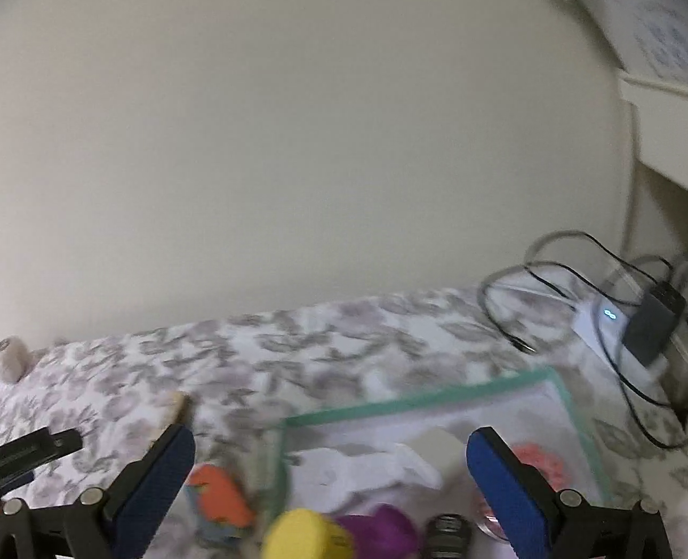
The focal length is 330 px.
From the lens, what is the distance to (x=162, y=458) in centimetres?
7.4

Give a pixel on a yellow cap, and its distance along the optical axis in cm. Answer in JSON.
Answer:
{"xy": [309, 547], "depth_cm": 10.8}

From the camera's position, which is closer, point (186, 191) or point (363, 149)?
point (363, 149)

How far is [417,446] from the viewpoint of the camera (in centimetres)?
18.5

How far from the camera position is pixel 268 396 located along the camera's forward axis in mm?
294

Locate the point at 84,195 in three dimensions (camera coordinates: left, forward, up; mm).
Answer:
(395, 380, 150)

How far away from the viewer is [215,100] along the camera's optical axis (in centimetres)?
32.3

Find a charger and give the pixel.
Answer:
(653, 323)

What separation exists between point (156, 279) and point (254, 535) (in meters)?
0.40

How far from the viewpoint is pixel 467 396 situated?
0.755ft

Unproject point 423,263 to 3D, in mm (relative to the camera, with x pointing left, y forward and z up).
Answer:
(-102, 418, 22)

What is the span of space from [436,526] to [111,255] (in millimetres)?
551

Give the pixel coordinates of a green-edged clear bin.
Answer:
(429, 398)

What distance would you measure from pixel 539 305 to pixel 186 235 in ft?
1.48

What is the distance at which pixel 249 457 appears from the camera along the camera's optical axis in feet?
0.78

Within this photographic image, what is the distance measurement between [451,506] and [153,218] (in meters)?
0.47

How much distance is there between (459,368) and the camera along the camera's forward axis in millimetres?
277

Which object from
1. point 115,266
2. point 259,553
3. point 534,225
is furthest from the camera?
point 115,266

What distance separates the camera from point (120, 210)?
39.4 centimetres

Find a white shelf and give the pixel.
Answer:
(685, 131)

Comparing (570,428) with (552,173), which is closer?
(570,428)
